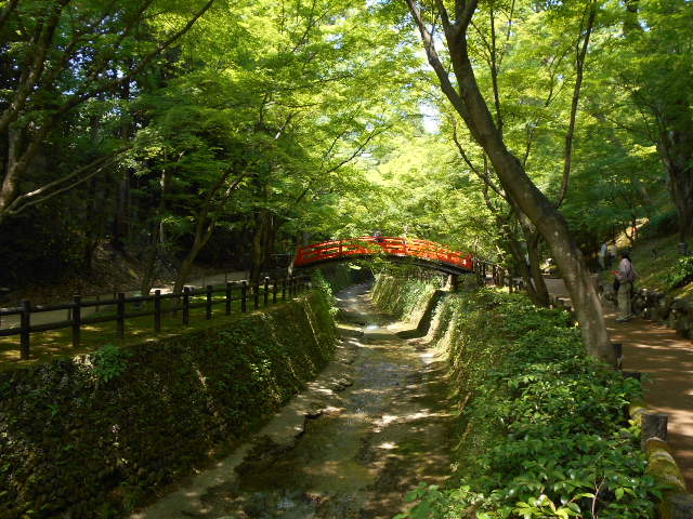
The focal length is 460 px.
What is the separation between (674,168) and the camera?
17.2 metres

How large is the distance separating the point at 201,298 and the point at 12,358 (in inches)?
368

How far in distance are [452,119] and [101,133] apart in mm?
10175

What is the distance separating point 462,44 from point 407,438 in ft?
25.8

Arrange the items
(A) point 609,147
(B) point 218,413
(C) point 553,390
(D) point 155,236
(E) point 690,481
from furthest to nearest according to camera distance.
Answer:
1. (A) point 609,147
2. (D) point 155,236
3. (B) point 218,413
4. (C) point 553,390
5. (E) point 690,481

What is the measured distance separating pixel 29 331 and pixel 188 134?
574 centimetres

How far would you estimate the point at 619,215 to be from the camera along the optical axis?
2078 cm

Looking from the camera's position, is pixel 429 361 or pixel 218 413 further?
pixel 429 361

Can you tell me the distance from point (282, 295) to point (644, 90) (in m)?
14.8

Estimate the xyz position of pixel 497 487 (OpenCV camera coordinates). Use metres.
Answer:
(1.42, 2.14, 4.31)

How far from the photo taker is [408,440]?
997 cm

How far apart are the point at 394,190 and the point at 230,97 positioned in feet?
38.0

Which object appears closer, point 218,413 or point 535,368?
point 535,368

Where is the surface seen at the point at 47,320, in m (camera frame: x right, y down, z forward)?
(-7.64, 1.56, 11.70)

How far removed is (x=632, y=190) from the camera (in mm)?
22578

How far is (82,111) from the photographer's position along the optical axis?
11.6 metres

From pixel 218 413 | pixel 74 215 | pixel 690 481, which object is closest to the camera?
pixel 690 481

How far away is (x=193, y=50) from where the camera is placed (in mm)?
12234

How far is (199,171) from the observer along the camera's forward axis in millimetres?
12727

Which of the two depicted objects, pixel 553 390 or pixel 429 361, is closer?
pixel 553 390

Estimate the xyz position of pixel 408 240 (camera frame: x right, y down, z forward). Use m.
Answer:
(3.14, -0.96, 23.16)

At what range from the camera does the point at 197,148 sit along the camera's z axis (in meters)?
13.1

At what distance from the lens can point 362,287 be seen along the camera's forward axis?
55.8 m
